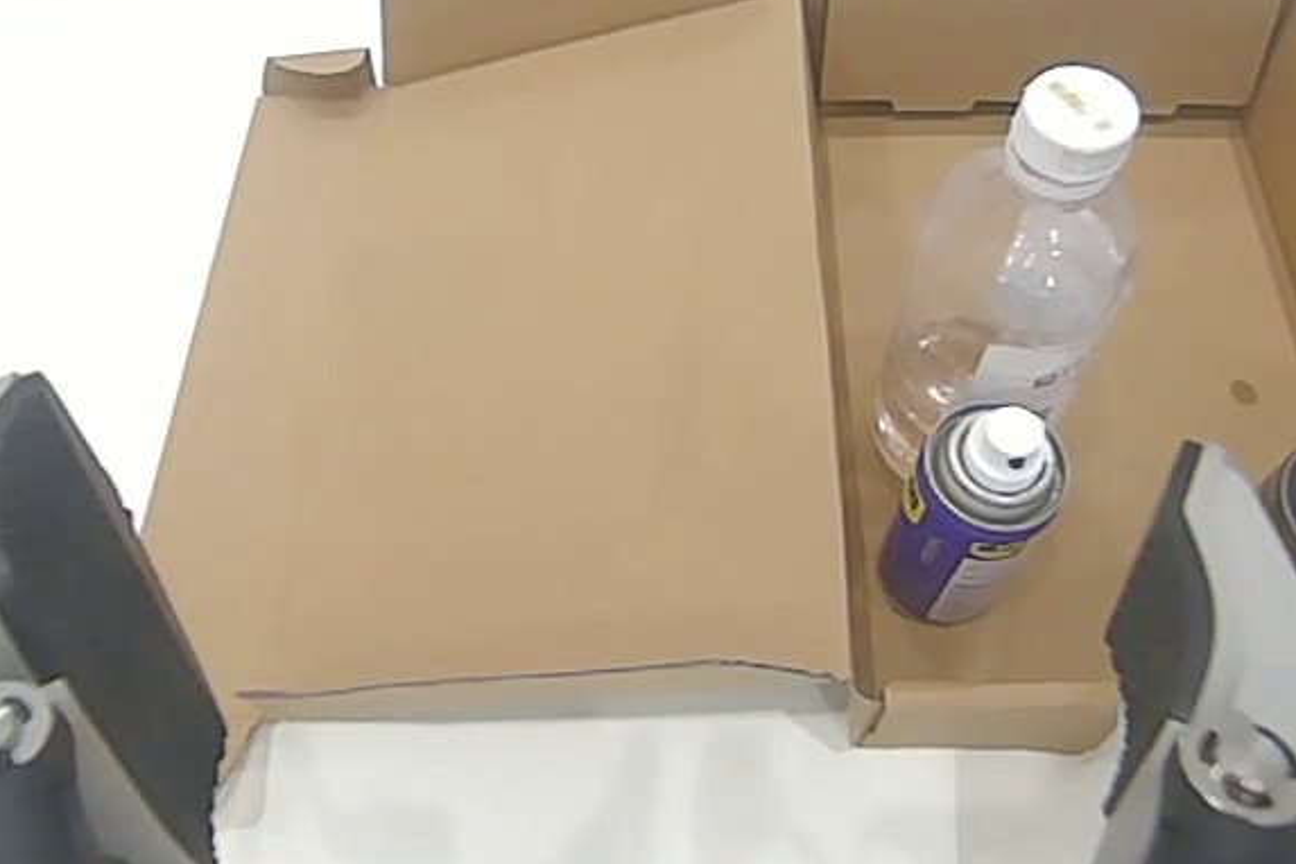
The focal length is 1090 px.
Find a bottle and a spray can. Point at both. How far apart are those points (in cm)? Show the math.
Bottle: at (1023, 265), depth ≈ 30.3 cm
Spray can: at (982, 489), depth ≈ 31.2 cm
Difference across the image ≈ 6.4 cm
Depth difference = 31.2 − 30.3 = 0.9 cm
Total distance = √(difference across the image² + depth difference²) = √(6.4² + 0.9²) = 6.5 cm
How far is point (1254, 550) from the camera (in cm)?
10.2
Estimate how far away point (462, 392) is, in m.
0.422
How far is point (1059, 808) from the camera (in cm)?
36.6
